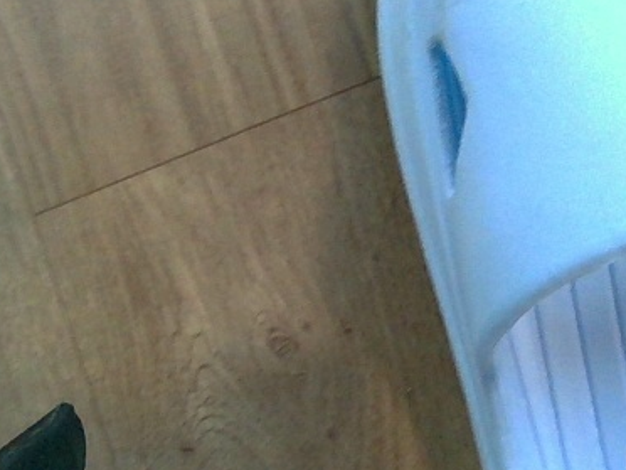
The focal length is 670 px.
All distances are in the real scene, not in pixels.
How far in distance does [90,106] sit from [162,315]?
2.18 inches

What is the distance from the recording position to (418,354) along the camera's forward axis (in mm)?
159

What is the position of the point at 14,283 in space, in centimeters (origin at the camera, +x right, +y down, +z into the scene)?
(-7.9, 1.3, 17.4)

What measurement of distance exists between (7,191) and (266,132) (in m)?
0.07

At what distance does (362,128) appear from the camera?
0.16m

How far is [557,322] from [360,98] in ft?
0.22

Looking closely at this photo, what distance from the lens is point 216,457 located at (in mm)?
168

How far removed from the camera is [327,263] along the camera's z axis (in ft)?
0.53

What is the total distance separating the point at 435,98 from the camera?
12.9 centimetres

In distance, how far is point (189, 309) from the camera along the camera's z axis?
0.549 feet

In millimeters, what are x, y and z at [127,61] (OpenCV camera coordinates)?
(-46, -43, 168)

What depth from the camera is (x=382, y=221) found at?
0.16m

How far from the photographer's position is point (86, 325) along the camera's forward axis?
17.2cm

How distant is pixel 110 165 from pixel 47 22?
3.9 centimetres

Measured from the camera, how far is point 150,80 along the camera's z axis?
0.17 meters

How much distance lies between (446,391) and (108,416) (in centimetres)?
8.7

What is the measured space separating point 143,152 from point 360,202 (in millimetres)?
55

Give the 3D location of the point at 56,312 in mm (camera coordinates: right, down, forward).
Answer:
(-67, 20, 173)
